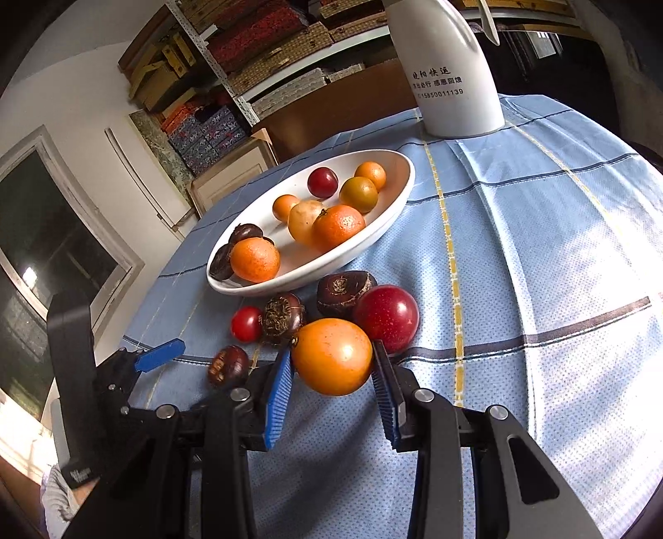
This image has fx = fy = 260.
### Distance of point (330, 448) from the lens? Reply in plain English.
The camera sees point (330, 448) at a depth of 5 in.

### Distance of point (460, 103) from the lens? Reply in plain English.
The camera sees point (460, 103) at a depth of 10 in.

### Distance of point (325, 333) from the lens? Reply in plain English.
The camera sees point (325, 333) at a depth of 4 in.

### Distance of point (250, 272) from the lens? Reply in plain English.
The camera sees point (250, 272) at a depth of 9 in.

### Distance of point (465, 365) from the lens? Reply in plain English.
The camera sees point (465, 365) at a depth of 5 in.

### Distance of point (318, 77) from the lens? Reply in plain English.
The camera sees point (318, 77) at a depth of 36 in.

